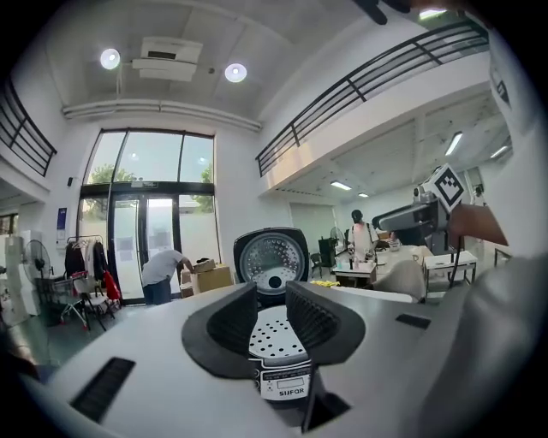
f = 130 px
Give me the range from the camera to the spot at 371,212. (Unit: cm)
524.3 cm
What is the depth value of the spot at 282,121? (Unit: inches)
122.6 in
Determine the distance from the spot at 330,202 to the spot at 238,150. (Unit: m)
4.891 m
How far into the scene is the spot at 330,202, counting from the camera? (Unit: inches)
243.0 in
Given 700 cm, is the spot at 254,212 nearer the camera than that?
yes
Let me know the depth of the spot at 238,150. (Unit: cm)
368.1 cm
